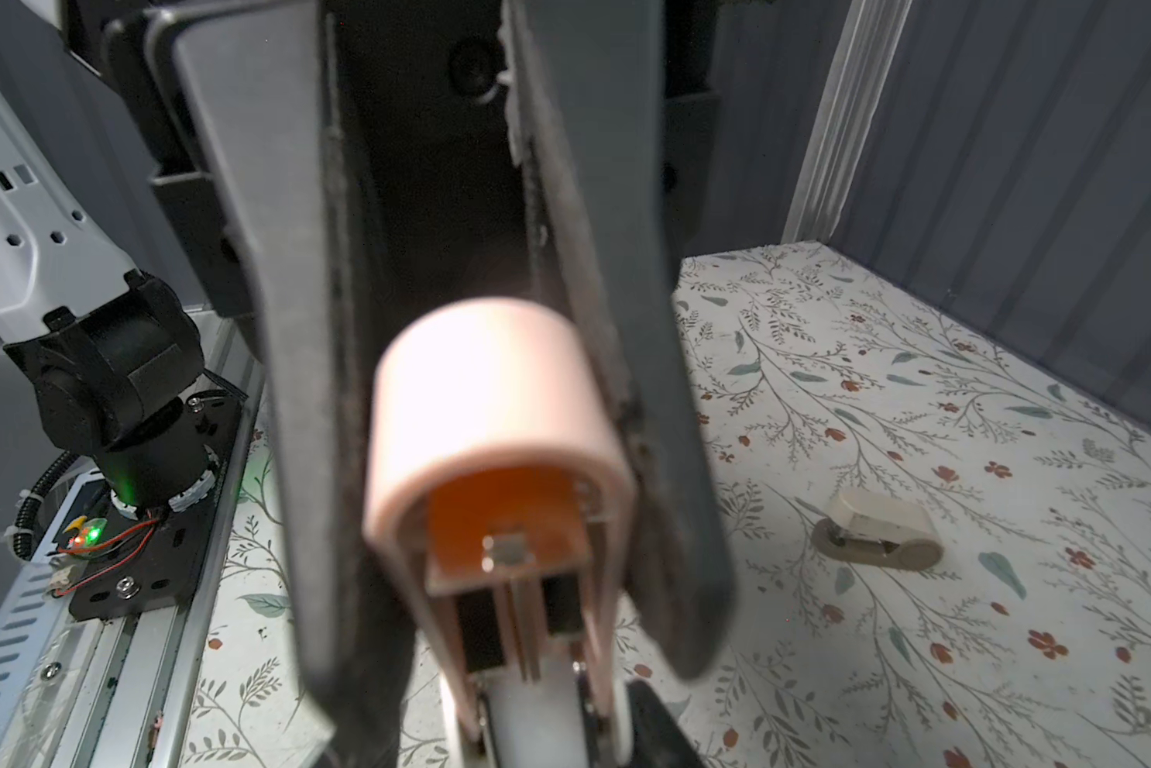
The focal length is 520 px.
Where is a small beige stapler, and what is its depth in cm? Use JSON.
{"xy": [874, 531], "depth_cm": 31.8}
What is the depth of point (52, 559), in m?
0.336
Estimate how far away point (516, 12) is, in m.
0.067
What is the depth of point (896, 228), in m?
0.643
